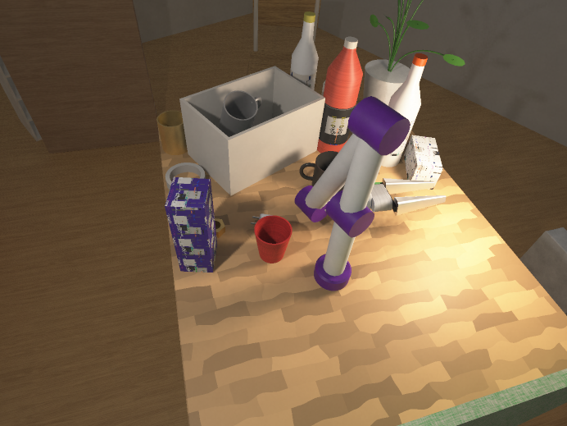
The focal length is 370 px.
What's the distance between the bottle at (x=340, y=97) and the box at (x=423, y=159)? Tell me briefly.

About 268 millimetres apart.

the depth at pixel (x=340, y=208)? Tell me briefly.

I'd say 623 millimetres.

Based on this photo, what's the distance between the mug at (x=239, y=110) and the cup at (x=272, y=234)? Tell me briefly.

About 362 millimetres, straight-line.

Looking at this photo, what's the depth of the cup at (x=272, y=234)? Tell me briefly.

Somewhere near 817 millimetres.

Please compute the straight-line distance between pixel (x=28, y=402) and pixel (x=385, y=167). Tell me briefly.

About 1569 millimetres apart.

